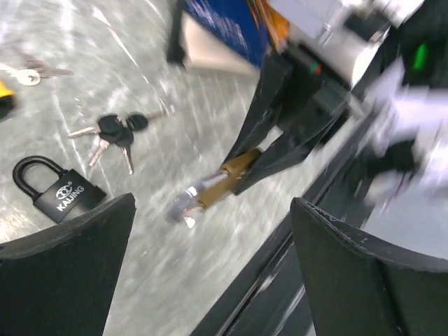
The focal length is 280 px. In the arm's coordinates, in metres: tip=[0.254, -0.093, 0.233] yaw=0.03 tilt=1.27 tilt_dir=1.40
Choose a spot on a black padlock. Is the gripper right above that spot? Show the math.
Black padlock: pixel (58, 189)
Where the gripper would land: (116, 233)
Offset right in the image ≈ -0.069 m
Offset up in the image ≈ 0.037 m
Image right, in the arm's axes = (cos(yaw), sin(yaw)) = (cos(0.03), sin(0.03)) = (1.000, 0.030)
Image up, in the arm's axes = (-sin(yaw), cos(yaw)) = (-0.030, 1.000)
Move = offset right * image right + offset up * image up = -0.069 * (1.000, 0.030) + 0.037 * (-0.030, 1.000) = (-0.070, 0.035) m
New position = tip + move = (0.254, -0.093) + (-0.070, 0.035) = (0.184, -0.058) m
Distance to move = sqrt((-0.070)^2 + 0.035^2) = 0.078 m
Lined up (within 0.02 m)? 0.078 >= 0.02, so no
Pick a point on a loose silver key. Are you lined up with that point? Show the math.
Loose silver key: pixel (30, 74)
Where the gripper would land: (116, 233)
Offset right in the image ≈ -0.122 m
Offset up in the image ≈ 0.172 m
Image right, in the arm's axes = (cos(yaw), sin(yaw)) = (cos(0.03), sin(0.03)) = (1.000, 0.030)
Image up, in the arm's axes = (-sin(yaw), cos(yaw)) = (-0.030, 1.000)
Move = offset right * image right + offset up * image up = -0.122 * (1.000, 0.030) + 0.172 * (-0.030, 1.000) = (-0.127, 0.168) m
New position = tip + move = (0.254, -0.093) + (-0.127, 0.168) = (0.127, 0.075) m
Distance to move = sqrt((-0.127)^2 + 0.168^2) = 0.211 m
Lined up (within 0.02 m)? 0.211 >= 0.02, so no
